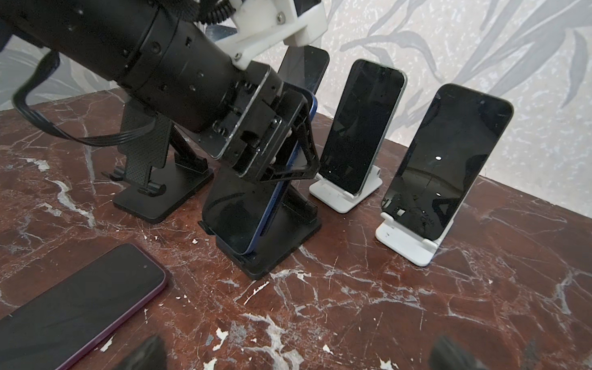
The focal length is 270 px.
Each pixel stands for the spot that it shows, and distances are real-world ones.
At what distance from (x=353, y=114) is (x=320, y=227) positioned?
13.8 centimetres

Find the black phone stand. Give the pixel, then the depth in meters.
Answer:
(287,241), 0.307 meters

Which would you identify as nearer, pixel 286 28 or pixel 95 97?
pixel 286 28

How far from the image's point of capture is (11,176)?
0.356m

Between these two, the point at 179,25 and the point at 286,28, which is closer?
the point at 179,25

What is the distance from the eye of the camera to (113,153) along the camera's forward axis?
420 millimetres

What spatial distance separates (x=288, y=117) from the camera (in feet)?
0.620

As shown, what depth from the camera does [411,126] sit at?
1.851 feet

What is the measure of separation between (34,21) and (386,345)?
0.986 ft

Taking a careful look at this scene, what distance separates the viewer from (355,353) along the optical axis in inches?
8.92

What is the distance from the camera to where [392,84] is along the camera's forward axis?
12.29 inches

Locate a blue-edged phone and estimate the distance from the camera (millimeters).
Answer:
[239,216], 249 millimeters

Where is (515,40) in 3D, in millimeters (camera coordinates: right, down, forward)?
(340, -207, 427)

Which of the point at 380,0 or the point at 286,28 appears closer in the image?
the point at 286,28

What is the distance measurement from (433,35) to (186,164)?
1.526 feet

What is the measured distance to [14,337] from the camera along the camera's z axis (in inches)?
8.06

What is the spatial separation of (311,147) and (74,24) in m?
0.161

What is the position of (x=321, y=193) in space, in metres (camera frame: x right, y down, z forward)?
(0.035, 0.012, 0.381)

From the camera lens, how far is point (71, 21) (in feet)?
0.418

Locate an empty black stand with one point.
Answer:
(151, 174)
